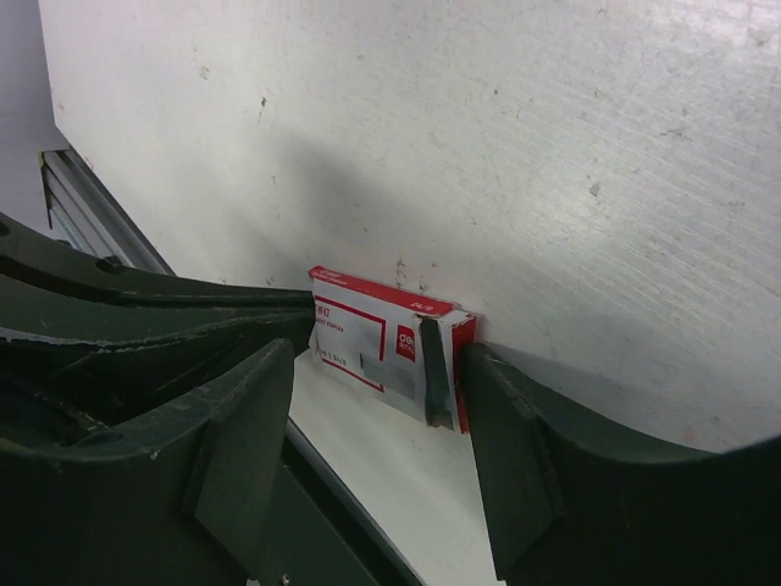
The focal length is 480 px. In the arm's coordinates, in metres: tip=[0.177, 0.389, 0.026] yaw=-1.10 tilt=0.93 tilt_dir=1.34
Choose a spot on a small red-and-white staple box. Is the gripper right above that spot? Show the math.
Small red-and-white staple box: pixel (367, 329)
Where the gripper would land: (400, 342)
Offset right in the image ≈ -0.016 m
Offset up in the image ≈ 0.000 m
Image right, in the arm's axes = (cos(yaw), sin(yaw)) = (cos(-1.10), sin(-1.10)) = (0.454, -0.891)
Image up, in the arm's axes = (-sin(yaw), cos(yaw)) = (0.891, 0.454)
Move = offset right · image right + offset up · image up = -0.016 · (0.454, -0.891) + 0.000 · (0.891, 0.454) = (-0.007, 0.014) m
Goal = tip + move = (0.177, 0.389) + (-0.007, 0.014) = (0.170, 0.403) m
Length of the move = √((-0.007)² + 0.014²) = 0.016 m
Lined up (within 0.02 m)? 0.016 < 0.02, so yes
